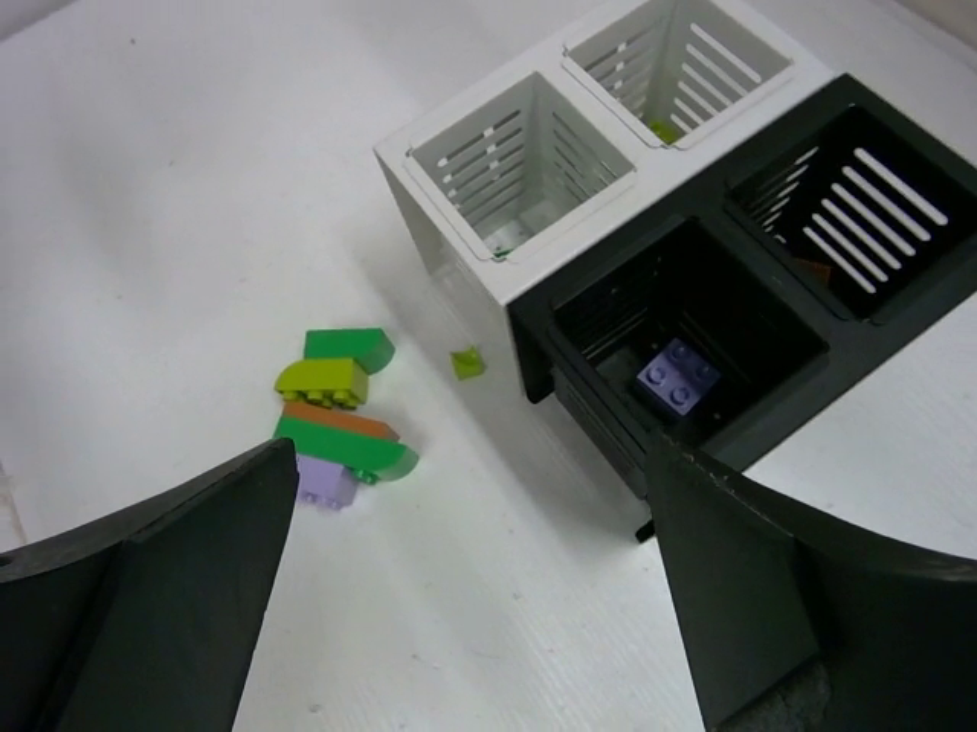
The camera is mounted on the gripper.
To move the view from the green brick at (x=368, y=346) over to the purple brick at (x=680, y=377), should the camera pan right or left?
right
If the image were flipped so that left becomes right, which side of the green brick at (x=368, y=346) would the purple brick at (x=680, y=377) be on, right or left?
left
